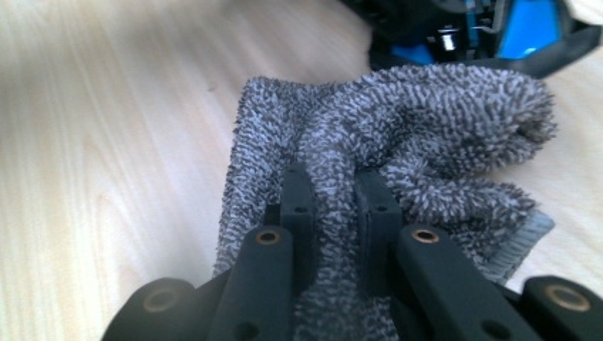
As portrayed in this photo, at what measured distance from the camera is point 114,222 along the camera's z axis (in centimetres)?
15.3

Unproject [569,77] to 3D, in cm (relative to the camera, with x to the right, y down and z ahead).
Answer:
(10.5, -3.6, 12.0)

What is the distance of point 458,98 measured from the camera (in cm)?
8.2

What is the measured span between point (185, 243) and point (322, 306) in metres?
0.086

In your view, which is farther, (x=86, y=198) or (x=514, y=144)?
(x=86, y=198)

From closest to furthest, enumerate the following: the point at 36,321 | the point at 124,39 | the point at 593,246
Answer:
the point at 593,246
the point at 36,321
the point at 124,39

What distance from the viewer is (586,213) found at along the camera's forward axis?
10.3 cm

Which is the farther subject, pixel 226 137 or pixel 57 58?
pixel 57 58

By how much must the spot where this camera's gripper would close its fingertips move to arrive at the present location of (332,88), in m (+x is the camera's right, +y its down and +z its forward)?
(0.003, -0.037, 0.003)

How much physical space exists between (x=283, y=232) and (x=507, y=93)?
65mm

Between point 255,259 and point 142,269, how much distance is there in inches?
4.09

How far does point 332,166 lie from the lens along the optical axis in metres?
0.088

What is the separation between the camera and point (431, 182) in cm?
8.8

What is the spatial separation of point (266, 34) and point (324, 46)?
36 millimetres

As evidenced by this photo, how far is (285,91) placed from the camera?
0.393 feet

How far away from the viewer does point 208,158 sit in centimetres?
15.2

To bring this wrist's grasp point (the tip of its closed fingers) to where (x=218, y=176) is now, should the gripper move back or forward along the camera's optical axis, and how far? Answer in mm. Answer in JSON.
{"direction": "forward", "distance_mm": 34}

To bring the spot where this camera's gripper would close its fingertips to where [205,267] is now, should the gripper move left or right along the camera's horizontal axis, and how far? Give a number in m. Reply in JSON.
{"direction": "left", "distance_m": 0.050}

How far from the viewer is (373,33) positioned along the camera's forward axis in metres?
0.116

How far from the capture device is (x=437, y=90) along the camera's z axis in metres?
0.085

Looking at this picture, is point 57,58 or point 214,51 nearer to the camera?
point 214,51

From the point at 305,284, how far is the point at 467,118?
0.197 feet

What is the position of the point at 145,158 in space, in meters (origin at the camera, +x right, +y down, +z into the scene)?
(-0.082, -0.006, 0.163)

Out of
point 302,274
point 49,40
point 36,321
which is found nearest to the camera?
point 302,274

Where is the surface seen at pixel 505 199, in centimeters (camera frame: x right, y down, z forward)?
(5.7, 0.8, 8.5)

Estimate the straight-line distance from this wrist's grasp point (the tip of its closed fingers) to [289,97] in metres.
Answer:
0.037

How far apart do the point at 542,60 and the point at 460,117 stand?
35 millimetres
